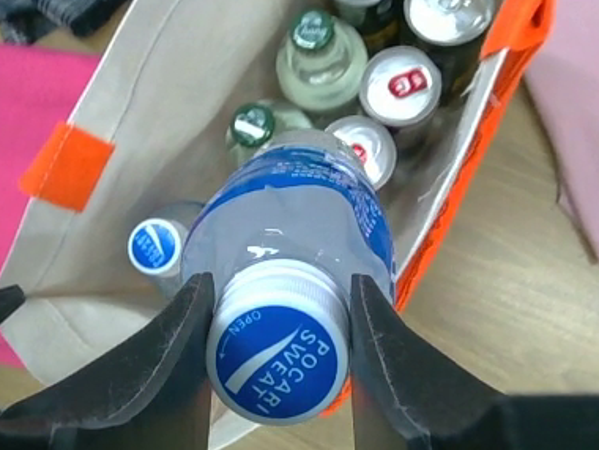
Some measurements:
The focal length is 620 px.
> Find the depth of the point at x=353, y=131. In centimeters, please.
Roughly 39.6 cm from the viewpoint.
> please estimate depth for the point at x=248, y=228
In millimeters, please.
Estimated at 154 mm.
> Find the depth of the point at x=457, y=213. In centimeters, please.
I'd estimate 51.3 cm.
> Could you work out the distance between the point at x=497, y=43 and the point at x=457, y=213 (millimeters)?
Roughly 256 mm.
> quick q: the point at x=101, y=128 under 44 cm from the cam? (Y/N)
Y
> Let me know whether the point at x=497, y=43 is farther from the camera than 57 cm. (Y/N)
N
